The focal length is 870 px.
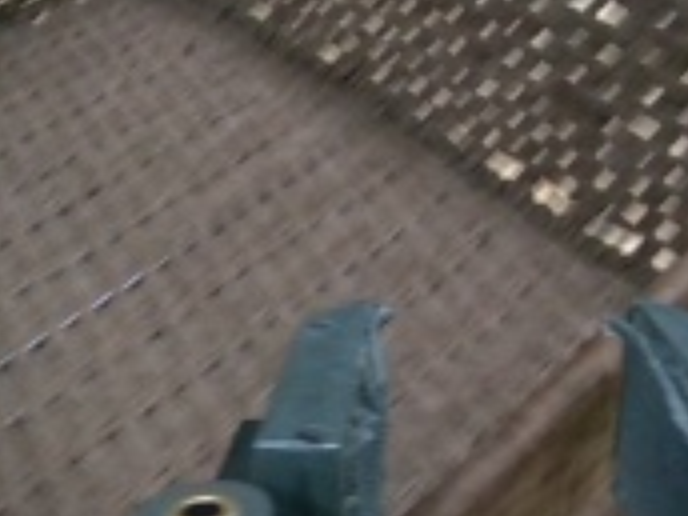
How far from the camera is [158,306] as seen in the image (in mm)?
291

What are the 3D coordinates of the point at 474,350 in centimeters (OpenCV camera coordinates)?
(4.0, 2.8, 26.4)

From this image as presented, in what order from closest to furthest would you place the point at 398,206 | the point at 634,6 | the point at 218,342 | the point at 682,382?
the point at 682,382 → the point at 634,6 → the point at 218,342 → the point at 398,206

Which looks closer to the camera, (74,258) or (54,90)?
(74,258)

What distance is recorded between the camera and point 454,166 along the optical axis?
0.32m

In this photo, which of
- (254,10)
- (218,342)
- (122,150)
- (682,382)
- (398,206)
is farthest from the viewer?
(254,10)

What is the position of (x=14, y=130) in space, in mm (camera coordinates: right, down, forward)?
(-130, -50, 365)

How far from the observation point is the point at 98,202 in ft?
1.08

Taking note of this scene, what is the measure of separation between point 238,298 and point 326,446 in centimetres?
21.8

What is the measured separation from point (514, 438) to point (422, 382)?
0.16 m

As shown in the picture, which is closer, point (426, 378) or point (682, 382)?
point (682, 382)

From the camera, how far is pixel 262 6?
0.38 metres

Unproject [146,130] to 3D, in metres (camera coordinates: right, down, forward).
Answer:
(-0.077, -0.050, 0.356)

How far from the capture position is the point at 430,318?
275mm

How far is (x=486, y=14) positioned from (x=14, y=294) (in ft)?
0.59

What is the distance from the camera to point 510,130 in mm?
294

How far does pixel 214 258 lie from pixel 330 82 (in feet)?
0.34

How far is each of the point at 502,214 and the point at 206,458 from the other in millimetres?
131

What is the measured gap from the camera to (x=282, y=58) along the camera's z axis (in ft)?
1.25

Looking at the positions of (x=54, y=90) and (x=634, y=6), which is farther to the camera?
(x=54, y=90)

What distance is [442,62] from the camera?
307 millimetres

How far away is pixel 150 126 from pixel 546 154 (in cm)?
16.1

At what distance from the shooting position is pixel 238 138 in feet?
1.14
